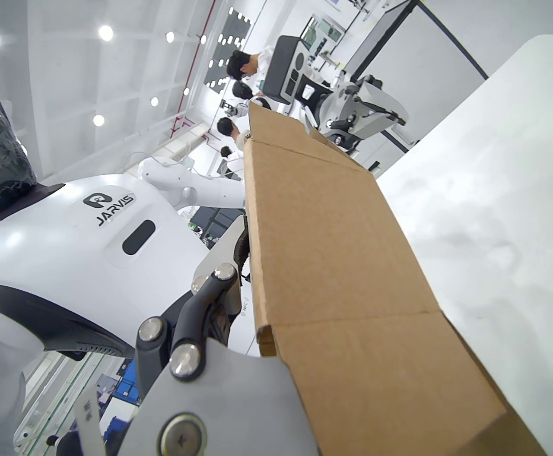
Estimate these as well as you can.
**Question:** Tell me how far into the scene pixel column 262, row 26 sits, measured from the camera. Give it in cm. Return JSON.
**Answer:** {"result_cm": 514.2}

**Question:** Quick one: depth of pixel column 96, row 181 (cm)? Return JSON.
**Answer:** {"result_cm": 33.3}

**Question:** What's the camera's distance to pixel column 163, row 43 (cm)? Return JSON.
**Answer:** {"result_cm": 446.9}

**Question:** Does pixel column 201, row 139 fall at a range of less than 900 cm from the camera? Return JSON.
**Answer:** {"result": true}

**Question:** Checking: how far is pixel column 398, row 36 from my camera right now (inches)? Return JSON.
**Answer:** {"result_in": 25.9}

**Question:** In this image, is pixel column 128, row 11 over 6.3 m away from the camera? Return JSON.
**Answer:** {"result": false}

